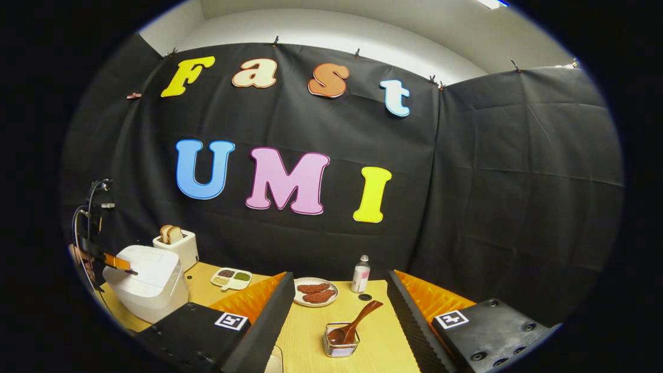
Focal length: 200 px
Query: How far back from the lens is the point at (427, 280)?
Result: 837 millimetres
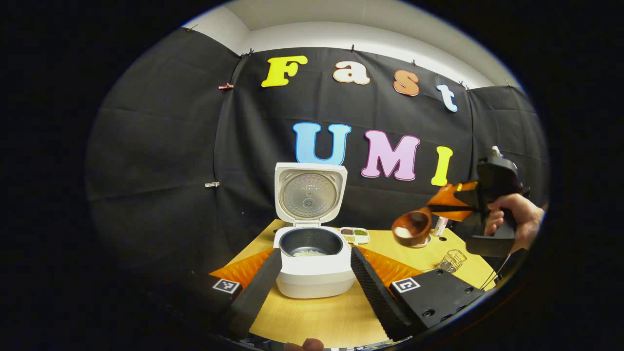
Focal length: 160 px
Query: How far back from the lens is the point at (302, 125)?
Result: 845 millimetres
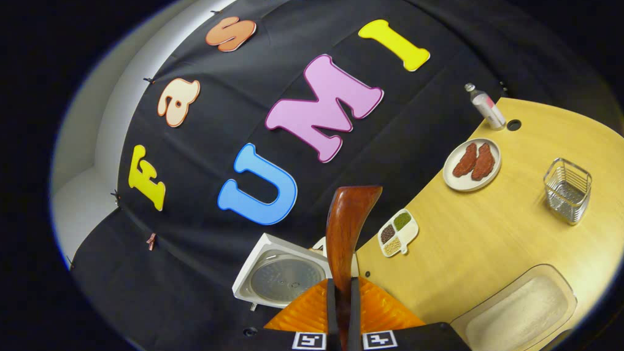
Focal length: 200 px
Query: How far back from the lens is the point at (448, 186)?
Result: 511 millimetres
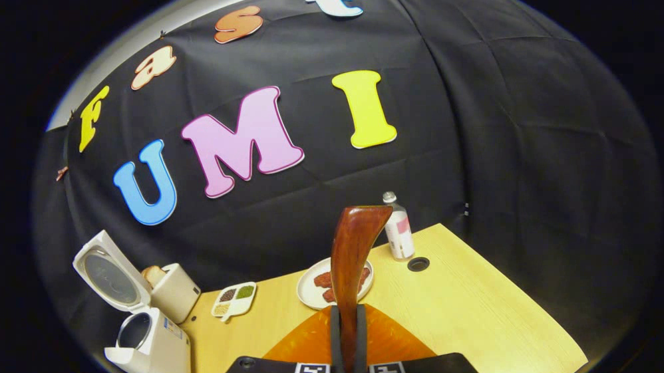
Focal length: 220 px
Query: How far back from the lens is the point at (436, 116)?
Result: 701 millimetres
